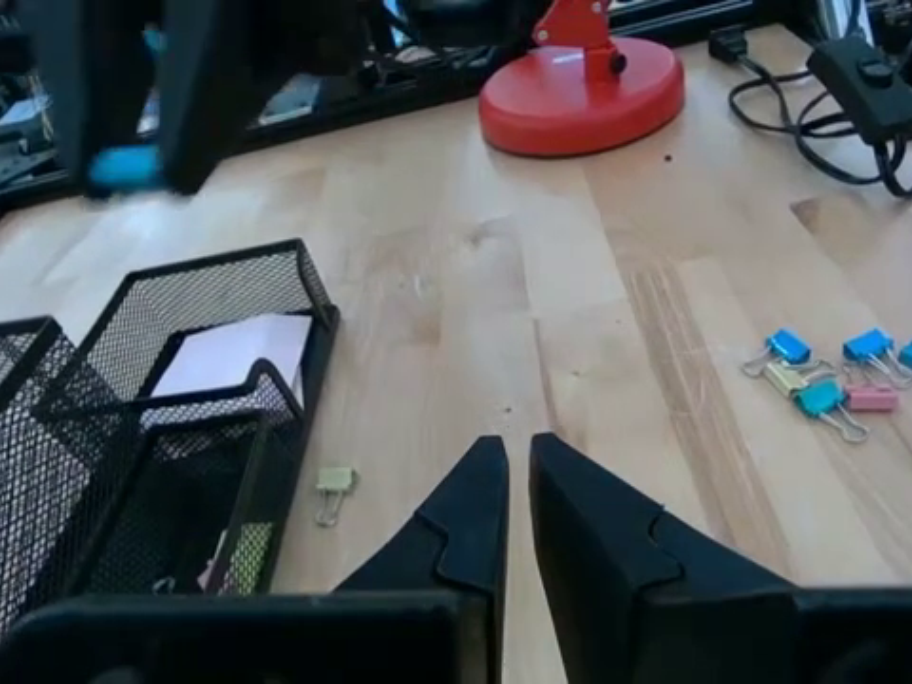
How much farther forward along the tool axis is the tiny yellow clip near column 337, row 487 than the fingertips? About 121 millimetres.
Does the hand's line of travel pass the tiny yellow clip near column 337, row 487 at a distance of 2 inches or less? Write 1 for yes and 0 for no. 0
